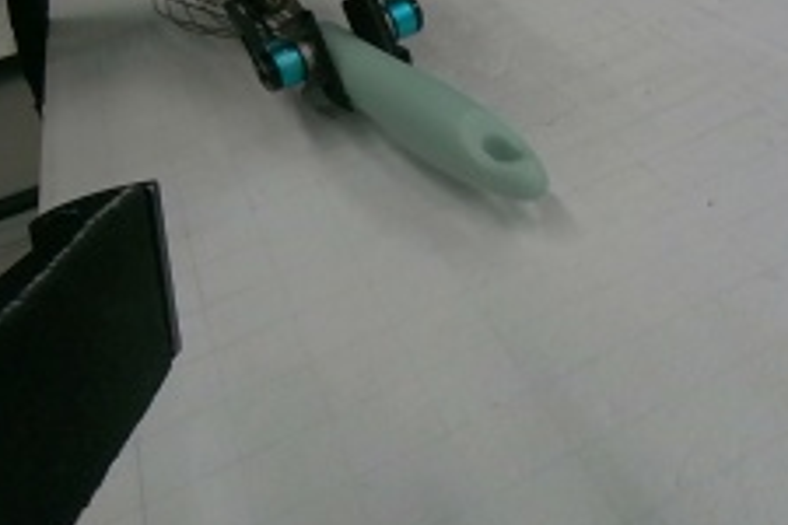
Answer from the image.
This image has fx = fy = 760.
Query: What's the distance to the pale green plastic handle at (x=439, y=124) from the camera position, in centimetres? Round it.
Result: 24 centimetres
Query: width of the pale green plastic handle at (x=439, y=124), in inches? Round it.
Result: 1 inch
